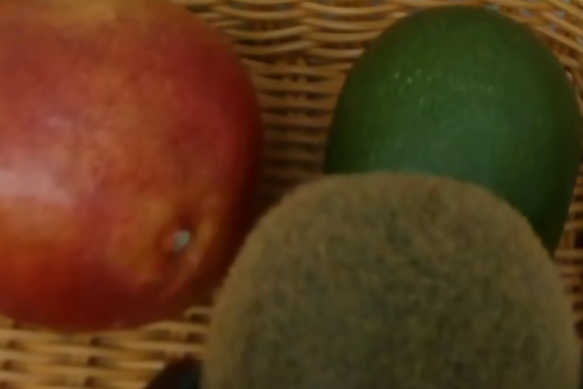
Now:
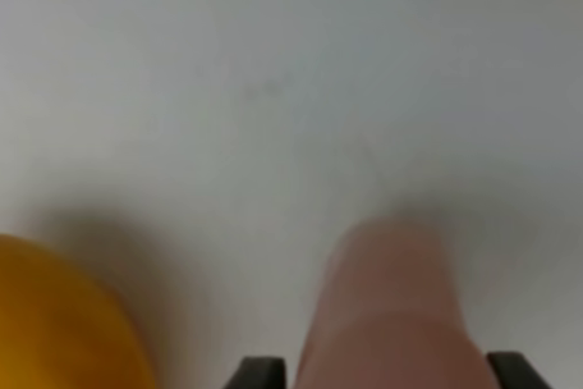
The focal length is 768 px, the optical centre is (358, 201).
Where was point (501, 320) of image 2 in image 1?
out of view
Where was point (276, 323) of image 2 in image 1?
out of view
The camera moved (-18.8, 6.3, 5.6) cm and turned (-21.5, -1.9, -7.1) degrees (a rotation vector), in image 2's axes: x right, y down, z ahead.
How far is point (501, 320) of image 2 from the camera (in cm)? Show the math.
Match in image 1: out of view, so can't triangulate
Depth ≈ 19.6 cm
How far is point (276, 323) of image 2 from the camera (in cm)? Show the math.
Match in image 1: out of view, so can't triangulate
Depth ≈ 19.9 cm
